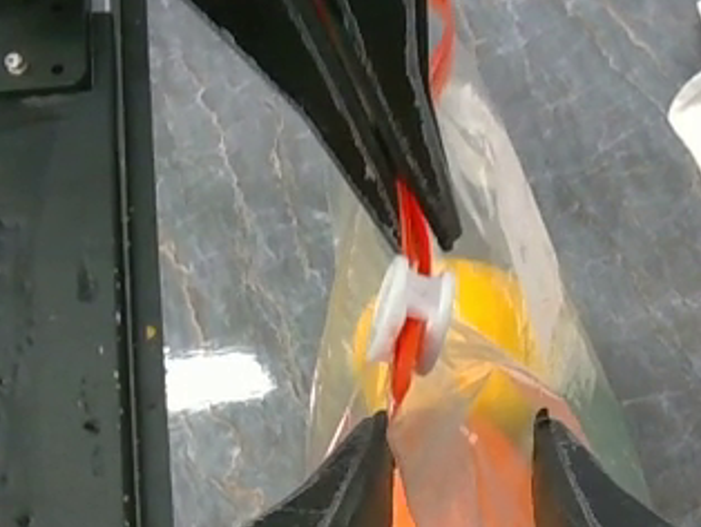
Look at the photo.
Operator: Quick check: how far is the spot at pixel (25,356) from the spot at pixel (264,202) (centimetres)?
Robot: 13.9
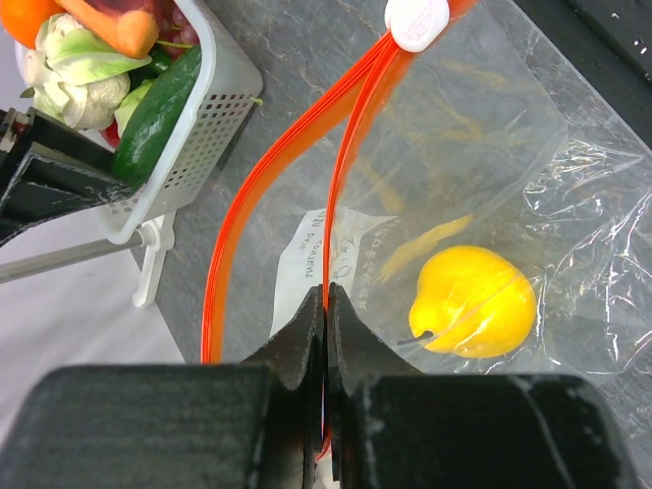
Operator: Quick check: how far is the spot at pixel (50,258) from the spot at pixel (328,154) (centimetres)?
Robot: 40.4
